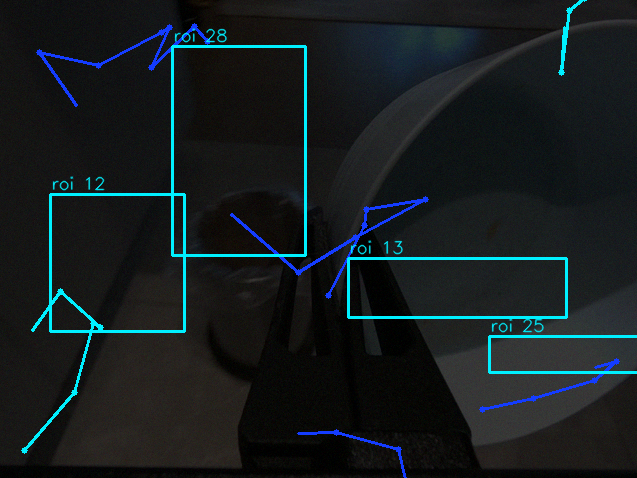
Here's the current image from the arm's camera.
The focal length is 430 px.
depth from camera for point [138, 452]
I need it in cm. about 71.3 cm
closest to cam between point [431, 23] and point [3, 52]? point [3, 52]
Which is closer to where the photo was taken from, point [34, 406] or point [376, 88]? point [34, 406]
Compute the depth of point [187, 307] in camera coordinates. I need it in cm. about 92.0 cm
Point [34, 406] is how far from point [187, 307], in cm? about 35.2 cm
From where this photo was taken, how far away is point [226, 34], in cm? about 181.7 cm
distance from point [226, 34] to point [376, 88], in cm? about 73.1 cm
